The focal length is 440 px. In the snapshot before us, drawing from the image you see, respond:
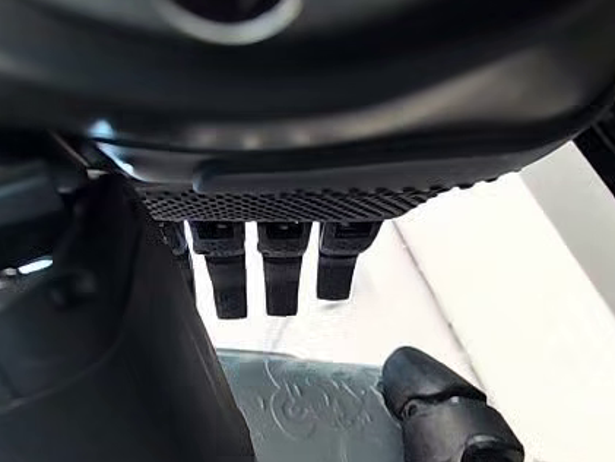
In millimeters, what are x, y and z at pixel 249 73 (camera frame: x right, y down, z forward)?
(-7, -17, 50)

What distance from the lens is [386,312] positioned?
61.2 centimetres

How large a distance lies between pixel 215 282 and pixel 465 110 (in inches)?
4.36

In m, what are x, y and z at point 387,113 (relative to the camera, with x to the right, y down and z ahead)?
(0.010, -0.014, 0.058)

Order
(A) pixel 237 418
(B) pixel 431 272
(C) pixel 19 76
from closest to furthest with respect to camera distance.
(C) pixel 19 76, (A) pixel 237 418, (B) pixel 431 272

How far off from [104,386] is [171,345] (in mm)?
12

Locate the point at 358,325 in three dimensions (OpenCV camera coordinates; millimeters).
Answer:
(70, 132, 610)

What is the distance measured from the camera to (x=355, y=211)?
0.095 m

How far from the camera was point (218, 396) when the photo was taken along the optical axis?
0.071 metres

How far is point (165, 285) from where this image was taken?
6.2 cm

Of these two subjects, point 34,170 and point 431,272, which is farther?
point 431,272

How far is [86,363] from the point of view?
0.162ft

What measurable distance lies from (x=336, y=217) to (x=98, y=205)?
0.176ft

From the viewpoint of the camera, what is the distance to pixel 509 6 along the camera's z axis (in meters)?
0.050

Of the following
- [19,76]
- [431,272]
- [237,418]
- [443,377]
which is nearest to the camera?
[19,76]

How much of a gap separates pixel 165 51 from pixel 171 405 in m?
0.046

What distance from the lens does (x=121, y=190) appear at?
0.197ft

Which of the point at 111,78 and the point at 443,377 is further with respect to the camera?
the point at 443,377

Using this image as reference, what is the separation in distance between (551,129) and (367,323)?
563 mm

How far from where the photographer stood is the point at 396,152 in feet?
0.215

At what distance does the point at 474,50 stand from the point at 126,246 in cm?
4.8

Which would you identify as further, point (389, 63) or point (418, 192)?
point (418, 192)

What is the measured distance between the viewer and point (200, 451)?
0.213ft
